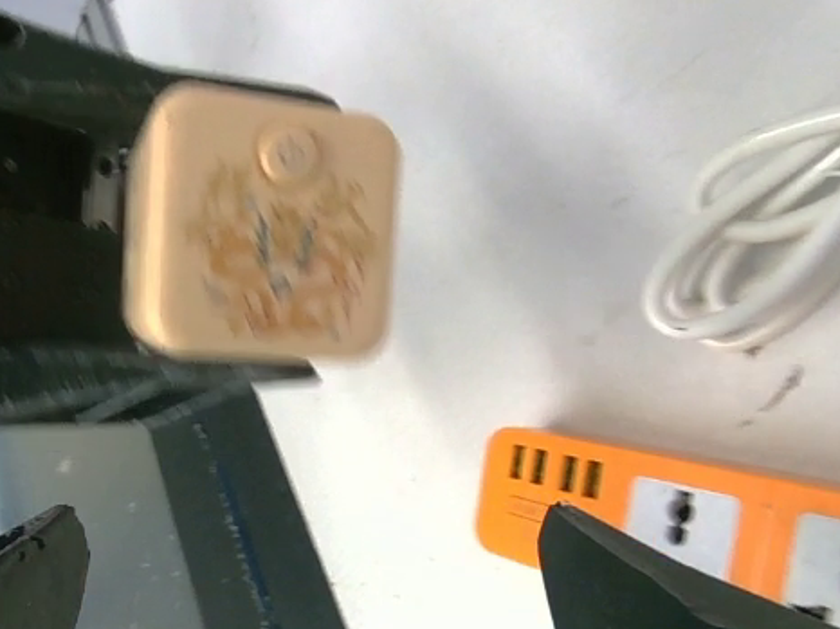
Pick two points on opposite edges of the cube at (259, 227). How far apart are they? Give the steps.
Actual size ≈ 5.6 cm
Opposite edges: (249, 361), (270, 96)
Apparent size = √((270 - 249)² + (361 - 96)²) = 266 px
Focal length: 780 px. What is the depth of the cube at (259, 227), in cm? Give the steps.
Distance = focal length × actual size / apparent size = 780 × 5.6 / 266 = 16.4 cm
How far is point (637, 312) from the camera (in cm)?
28.8
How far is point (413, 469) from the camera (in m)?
0.370
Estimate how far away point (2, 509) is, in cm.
83.2
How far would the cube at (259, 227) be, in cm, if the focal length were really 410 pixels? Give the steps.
Distance = focal length × actual size / apparent size = 410 × 5.6 / 266 = 8.6 cm
